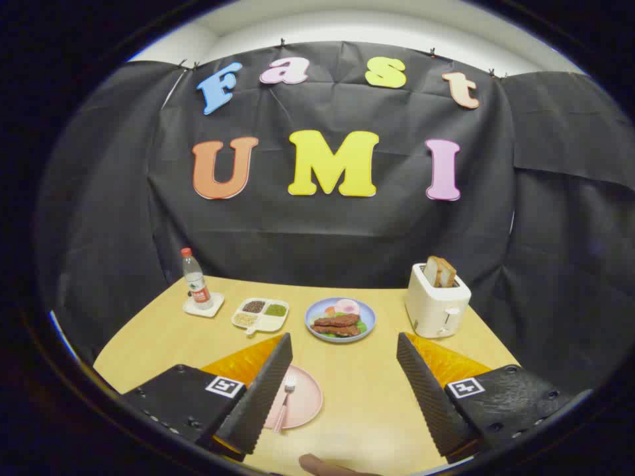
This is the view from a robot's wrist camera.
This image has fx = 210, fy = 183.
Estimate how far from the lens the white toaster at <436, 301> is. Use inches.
About 16.4 inches.
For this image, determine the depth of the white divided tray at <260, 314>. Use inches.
About 22.6 inches.
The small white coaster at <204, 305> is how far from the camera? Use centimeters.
About 56.4 centimeters.
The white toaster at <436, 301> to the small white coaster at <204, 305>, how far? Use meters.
About 0.655 meters.
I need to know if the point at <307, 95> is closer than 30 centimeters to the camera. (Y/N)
N.
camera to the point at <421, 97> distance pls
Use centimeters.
About 66.0 centimeters.
